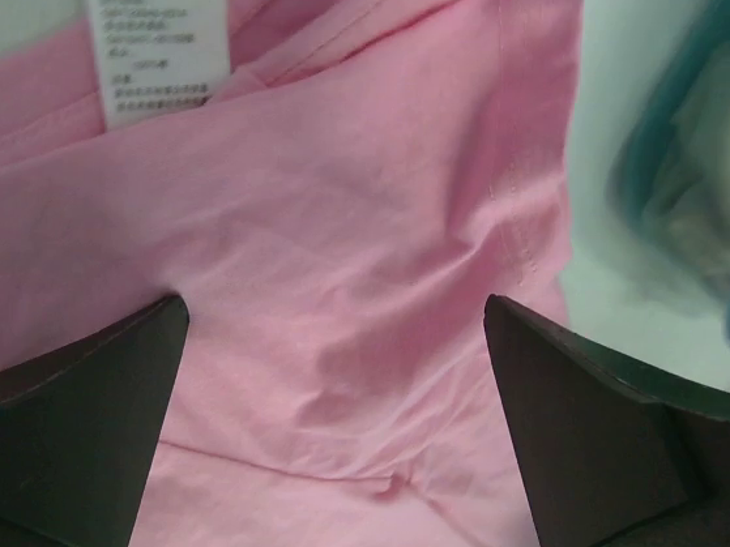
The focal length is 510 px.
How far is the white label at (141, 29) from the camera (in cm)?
11.7
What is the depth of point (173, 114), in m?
0.125
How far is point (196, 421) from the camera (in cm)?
16.7
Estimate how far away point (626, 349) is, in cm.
34.7
